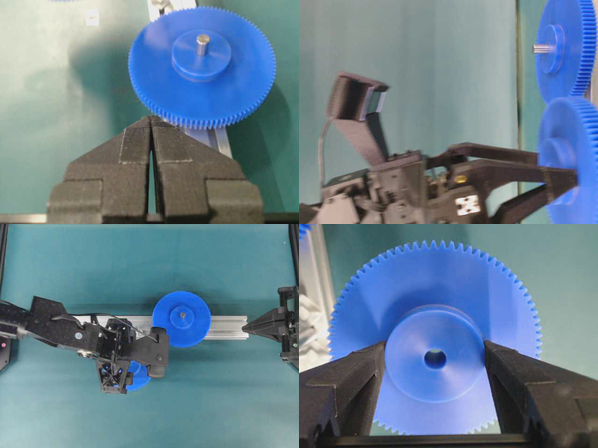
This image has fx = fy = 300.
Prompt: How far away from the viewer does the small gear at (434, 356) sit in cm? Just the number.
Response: 16.7

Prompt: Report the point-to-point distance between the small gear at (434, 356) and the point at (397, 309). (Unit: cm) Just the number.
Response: 3.3

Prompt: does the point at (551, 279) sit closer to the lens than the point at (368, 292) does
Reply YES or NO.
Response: NO

